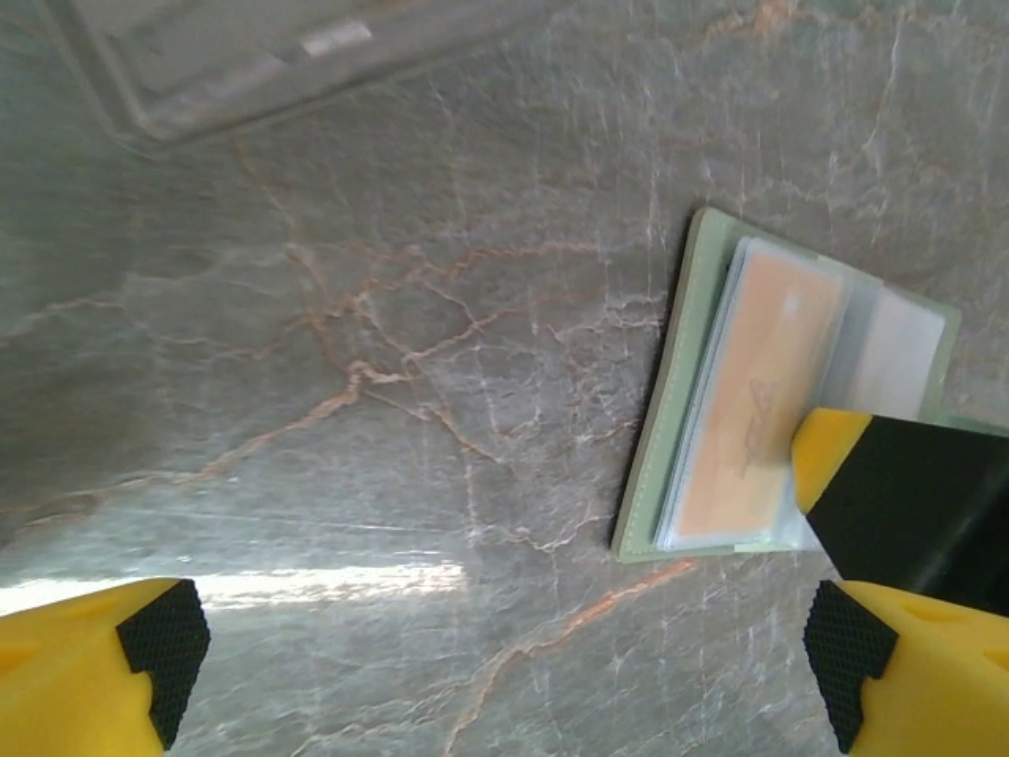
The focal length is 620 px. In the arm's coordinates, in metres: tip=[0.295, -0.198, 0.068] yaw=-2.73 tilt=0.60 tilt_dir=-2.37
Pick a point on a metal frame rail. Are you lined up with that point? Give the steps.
Metal frame rail: at (205, 79)
Where the gripper would land if lowered straight down: (369, 480)
Offset right in the picture: about -0.024 m
Offset up in the picture: about 0.082 m
Picture right, in the arm's axes = (cos(yaw), sin(yaw)) = (cos(-2.73), sin(-2.73)) = (-0.916, -0.400)
Picture up, in the arm's axes = (-sin(yaw), cos(yaw)) = (0.400, -0.916)
Move = offset right * picture right + offset up * picture up = -0.024 * (-0.916, -0.400) + 0.082 * (0.400, -0.916) = (0.055, -0.066) m
Target = tip + move = (0.295, -0.198) + (0.055, -0.066) = (0.350, -0.264) m
Distance to move = sqrt(0.055^2 + (-0.066)^2) = 0.086 m
Lined up (within 0.02 m)? 0.086 >= 0.02, so no
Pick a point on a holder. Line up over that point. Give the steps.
Holder: at (670, 426)
Where the gripper would land if lowered straight down: (369, 480)
Offset right in the picture: about 0.090 m
Offset up in the picture: about -0.002 m
Picture right, in the arm's axes = (cos(yaw), sin(yaw)) = (cos(-2.73), sin(-2.73)) = (-0.916, -0.400)
Picture up, in the arm's axes = (-sin(yaw), cos(yaw)) = (0.400, -0.916)
Move = offset right * picture right + offset up * picture up = 0.090 * (-0.916, -0.400) + (-0.002) * (0.400, -0.916) = (-0.083, -0.034) m
Target = tip + move = (0.295, -0.198) + (-0.083, -0.034) = (0.212, -0.232) m
Distance to move = sqrt((-0.083)^2 + (-0.034)^2) = 0.090 m
Lined up already (within 0.02 m)? 0.090 >= 0.02, so no
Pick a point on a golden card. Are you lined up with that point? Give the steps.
Golden card: at (765, 385)
Where the gripper would land if lowered straight down: (369, 480)
Offset right in the picture: about 0.128 m
Offset up in the picture: about 0.005 m
Picture right, in the arm's axes = (cos(yaw), sin(yaw)) = (cos(-2.73), sin(-2.73)) = (-0.916, -0.400)
Picture up, in the arm's axes = (-sin(yaw), cos(yaw)) = (0.400, -0.916)
Move = offset right * picture right + offset up * picture up = 0.128 * (-0.916, -0.400) + 0.005 * (0.400, -0.916) = (-0.115, -0.056) m
Target = tip + move = (0.295, -0.198) + (-0.115, -0.056) = (0.180, -0.254) m
Distance to move = sqrt((-0.115)^2 + (-0.056)^2) = 0.128 m
Lined up (within 0.02 m)? 0.128 >= 0.02, so no
